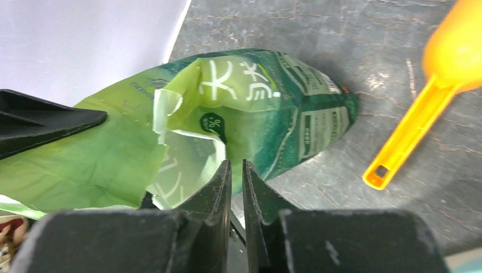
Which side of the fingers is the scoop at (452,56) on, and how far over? Right by 6.9 inches
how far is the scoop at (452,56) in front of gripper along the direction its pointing Approx. 3.6 inches
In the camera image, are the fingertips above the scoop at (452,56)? No
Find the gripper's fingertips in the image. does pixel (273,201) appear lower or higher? Lower
